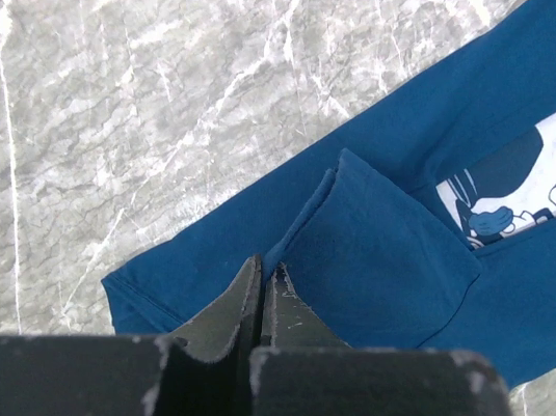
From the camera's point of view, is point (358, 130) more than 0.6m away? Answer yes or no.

No

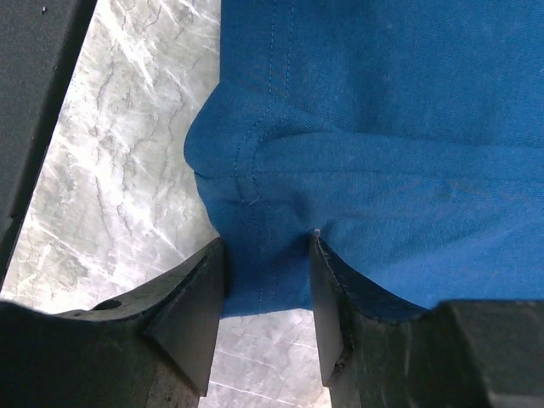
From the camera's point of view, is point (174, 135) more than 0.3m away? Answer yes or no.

No

